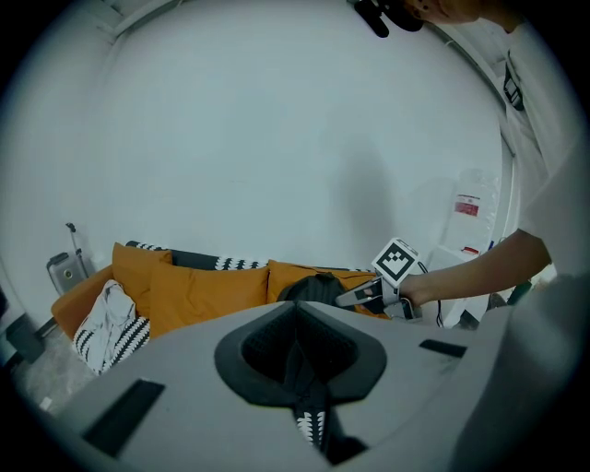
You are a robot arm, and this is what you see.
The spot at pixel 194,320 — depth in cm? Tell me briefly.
The range from the camera to the spot at pixel 194,320 is 43.3 centimetres.

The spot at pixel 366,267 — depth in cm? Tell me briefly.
The range from the camera to the spot at pixel 366,267 is 75.9 centimetres.

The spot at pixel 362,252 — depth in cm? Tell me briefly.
The range from the camera to the spot at pixel 362,252 is 73.0 centimetres.

